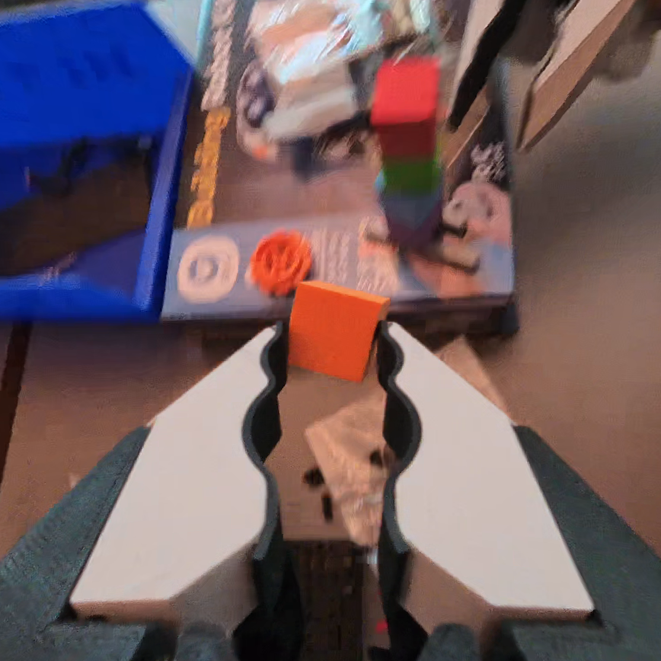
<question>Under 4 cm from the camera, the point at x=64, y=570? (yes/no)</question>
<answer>no</answer>
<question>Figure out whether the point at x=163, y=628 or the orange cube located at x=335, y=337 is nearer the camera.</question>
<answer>point at x=163, y=628</answer>
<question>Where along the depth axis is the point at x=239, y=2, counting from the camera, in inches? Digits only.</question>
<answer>15.6</answer>
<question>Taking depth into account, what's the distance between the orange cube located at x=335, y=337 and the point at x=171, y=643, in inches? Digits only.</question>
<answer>3.7</answer>
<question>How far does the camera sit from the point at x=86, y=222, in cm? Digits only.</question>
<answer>43.4</answer>
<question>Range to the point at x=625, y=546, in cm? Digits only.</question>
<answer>6.7</answer>
